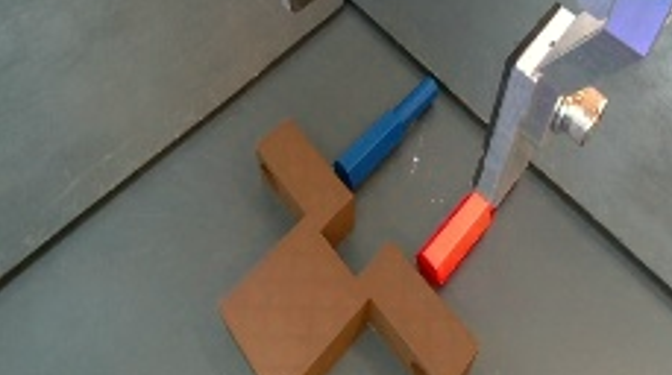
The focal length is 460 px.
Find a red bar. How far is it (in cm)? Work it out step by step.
Location: (459, 241)
Edges: (441, 227), (471, 251)
Size in the image = √((471 - 441)² + (251 - 227)²) = 38 px
Real size ≈ 2.4 cm
Distance = focal length × real size / size in the image = 460 × 2.4 / 38 = 29.1 cm
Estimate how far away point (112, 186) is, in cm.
33.8
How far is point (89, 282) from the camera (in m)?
0.31
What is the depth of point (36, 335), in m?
0.29
